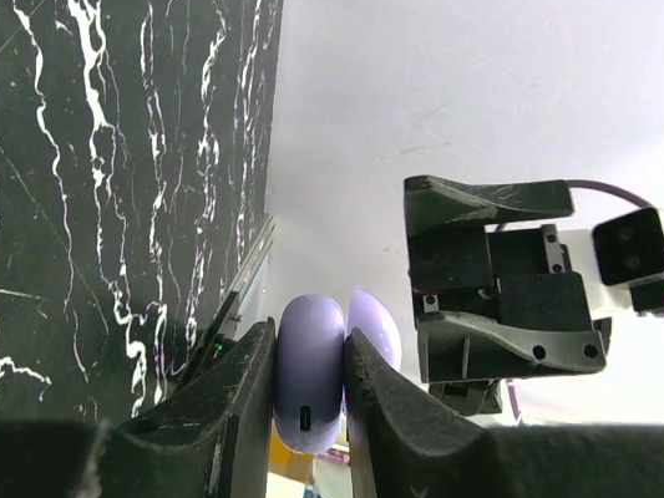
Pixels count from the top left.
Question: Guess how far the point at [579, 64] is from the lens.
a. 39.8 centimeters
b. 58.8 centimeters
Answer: b

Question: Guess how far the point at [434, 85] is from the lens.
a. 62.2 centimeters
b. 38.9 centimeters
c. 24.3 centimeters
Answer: a

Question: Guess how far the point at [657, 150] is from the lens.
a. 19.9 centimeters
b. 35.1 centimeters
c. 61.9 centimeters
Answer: c

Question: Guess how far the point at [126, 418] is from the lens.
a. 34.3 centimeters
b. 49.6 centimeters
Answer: a

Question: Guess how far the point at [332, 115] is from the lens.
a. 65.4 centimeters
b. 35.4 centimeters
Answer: a

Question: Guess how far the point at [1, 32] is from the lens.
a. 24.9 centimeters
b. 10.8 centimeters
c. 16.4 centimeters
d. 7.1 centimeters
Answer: c

